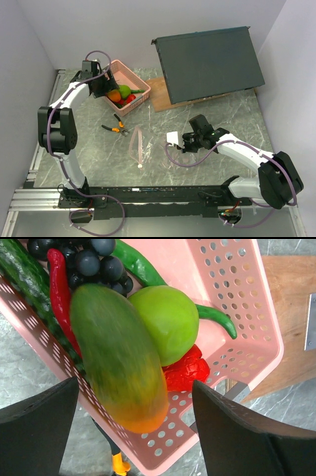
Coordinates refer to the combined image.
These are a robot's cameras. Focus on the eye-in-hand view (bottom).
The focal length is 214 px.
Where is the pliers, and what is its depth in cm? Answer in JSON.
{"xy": [119, 463], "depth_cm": 26.8}
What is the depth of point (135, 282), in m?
0.231
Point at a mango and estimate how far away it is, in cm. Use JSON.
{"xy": [118, 357], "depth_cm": 13.6}
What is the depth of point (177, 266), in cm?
25.4
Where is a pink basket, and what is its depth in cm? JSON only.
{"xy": [241, 298], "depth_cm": 24.3}
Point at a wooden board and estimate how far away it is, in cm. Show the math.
Location: (301, 283)
Edges: (298, 255), (298, 382)
Size in pixels = 382 − 255 = 127 px
True size ≈ 22.1 cm
Distance = focal length × true size ÷ size in pixels = 214 × 22.1 ÷ 127 = 37.2 cm
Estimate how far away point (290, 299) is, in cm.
34.0
